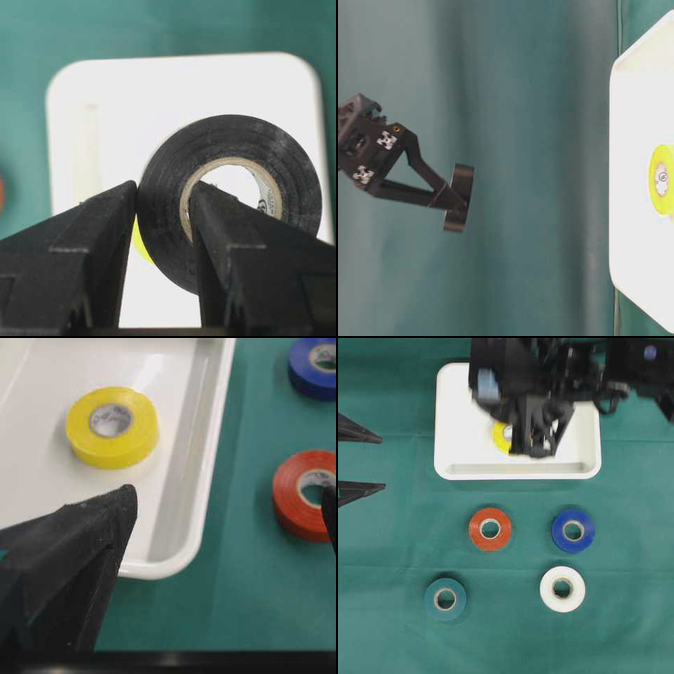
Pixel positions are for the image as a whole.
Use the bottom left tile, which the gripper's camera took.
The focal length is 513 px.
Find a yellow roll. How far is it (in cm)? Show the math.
Position in the image: (113, 426)
Edge pixels: (66, 427), (157, 427)
Span in the image = 157 - 66 = 91 px
Real span ≈ 7.4 cm
Depth = focal length · real span / span in the image = 513 · 7.4 / 91 = 41.7 cm
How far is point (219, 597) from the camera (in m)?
0.364
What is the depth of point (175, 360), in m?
0.492
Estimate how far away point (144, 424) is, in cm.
42.1
